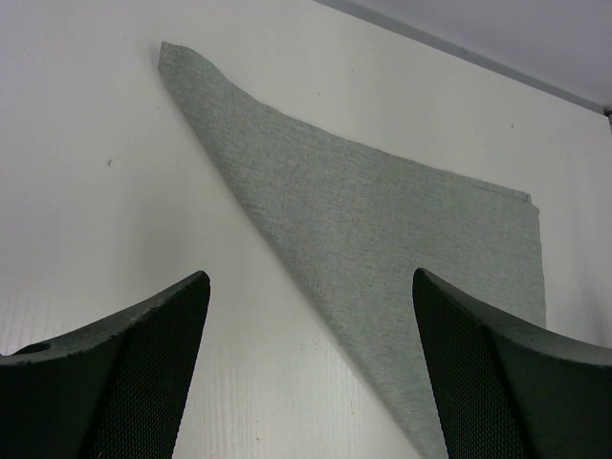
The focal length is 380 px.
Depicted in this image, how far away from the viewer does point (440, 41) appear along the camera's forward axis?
0.465 m

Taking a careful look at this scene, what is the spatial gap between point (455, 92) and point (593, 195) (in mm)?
308

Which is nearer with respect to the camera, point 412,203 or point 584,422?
point 584,422

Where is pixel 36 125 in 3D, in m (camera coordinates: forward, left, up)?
(0.249, 0.185, 0.071)

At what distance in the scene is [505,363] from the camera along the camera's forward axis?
3.06 inches

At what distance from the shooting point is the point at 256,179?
314 mm

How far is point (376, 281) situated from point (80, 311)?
0.783 feet

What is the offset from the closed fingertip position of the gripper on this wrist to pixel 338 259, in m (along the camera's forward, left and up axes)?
(0.189, -0.026, -0.007)

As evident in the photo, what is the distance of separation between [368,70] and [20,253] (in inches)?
13.86

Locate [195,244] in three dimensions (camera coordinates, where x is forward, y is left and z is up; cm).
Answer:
(28.3, 8.8, -1.0)

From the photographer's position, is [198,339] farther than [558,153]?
No

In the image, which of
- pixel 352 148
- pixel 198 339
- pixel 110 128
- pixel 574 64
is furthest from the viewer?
pixel 574 64

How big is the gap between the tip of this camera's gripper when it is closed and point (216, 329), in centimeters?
15.7

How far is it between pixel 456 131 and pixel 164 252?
36.2cm

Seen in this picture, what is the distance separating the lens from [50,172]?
0.248m

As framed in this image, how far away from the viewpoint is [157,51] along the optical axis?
0.977 ft

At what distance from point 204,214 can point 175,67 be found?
0.120 meters

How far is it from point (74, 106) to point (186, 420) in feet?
0.767

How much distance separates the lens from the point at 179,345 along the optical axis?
11.7 cm

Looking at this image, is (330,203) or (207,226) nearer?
(207,226)

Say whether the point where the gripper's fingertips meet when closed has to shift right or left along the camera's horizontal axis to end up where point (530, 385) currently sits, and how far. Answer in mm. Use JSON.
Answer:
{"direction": "right", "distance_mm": 42}

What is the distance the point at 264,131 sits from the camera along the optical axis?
0.327 m

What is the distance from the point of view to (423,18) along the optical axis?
1.411 feet

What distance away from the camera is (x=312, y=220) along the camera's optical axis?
33.3 cm

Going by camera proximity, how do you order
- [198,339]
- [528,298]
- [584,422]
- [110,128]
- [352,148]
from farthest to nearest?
[528,298] → [352,148] → [110,128] → [198,339] → [584,422]

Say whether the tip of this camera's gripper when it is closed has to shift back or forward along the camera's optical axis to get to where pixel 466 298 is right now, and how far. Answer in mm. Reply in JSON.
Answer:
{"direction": "back", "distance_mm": 39}

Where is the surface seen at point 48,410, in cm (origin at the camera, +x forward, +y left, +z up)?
(6.0, 4.3, -2.9)
